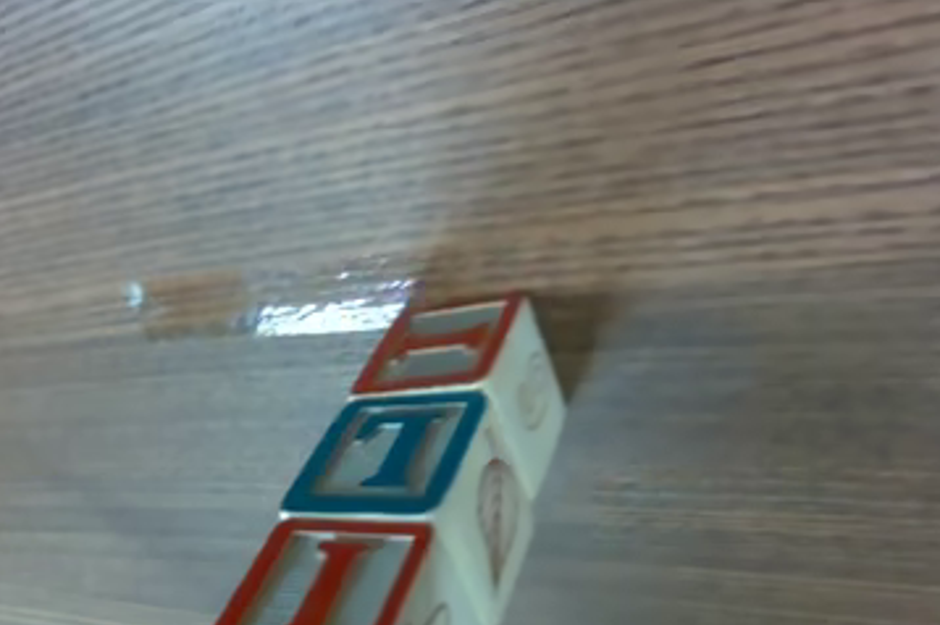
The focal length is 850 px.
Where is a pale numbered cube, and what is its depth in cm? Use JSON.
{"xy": [463, 345], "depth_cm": 16.1}
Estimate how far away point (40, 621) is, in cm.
37.0
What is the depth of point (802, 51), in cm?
12.3
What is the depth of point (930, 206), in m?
0.131
